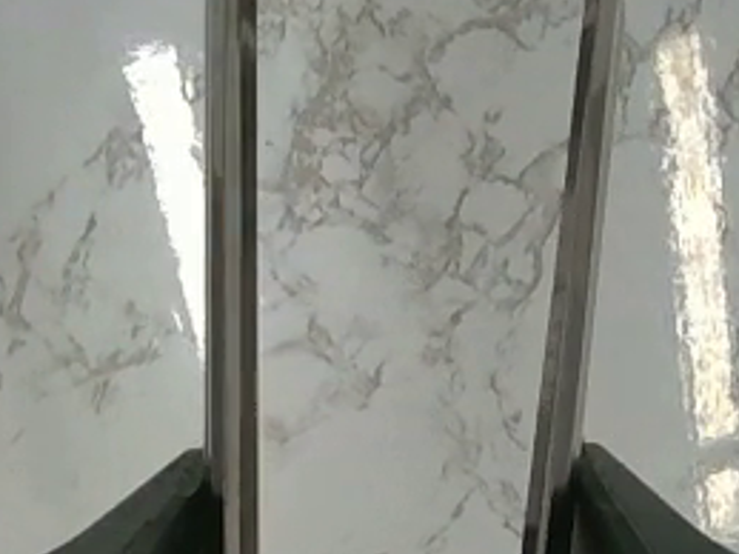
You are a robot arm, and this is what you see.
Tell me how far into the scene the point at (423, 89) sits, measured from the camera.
278 mm
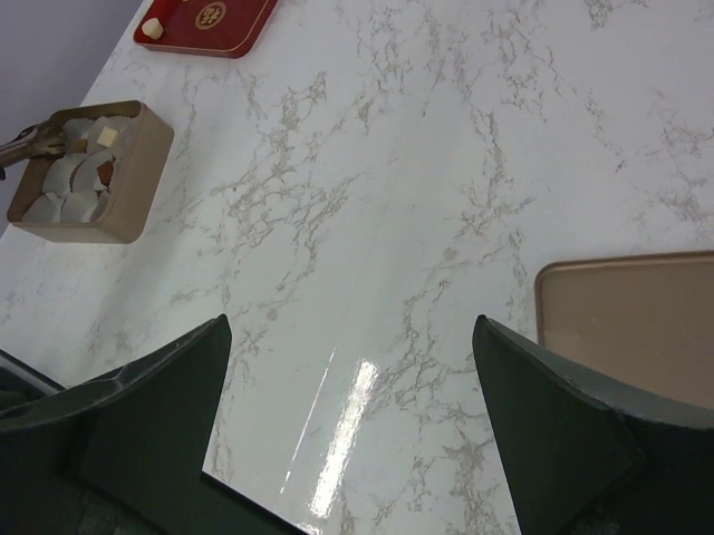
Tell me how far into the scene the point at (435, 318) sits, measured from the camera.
405 mm
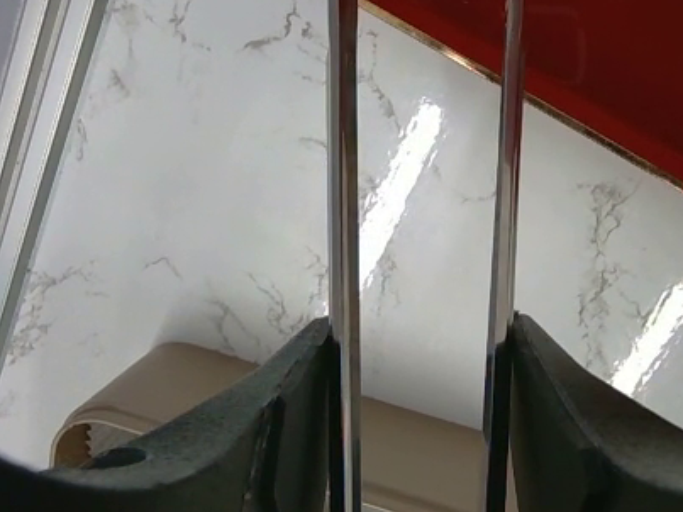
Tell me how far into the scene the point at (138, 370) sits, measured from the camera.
268 mm
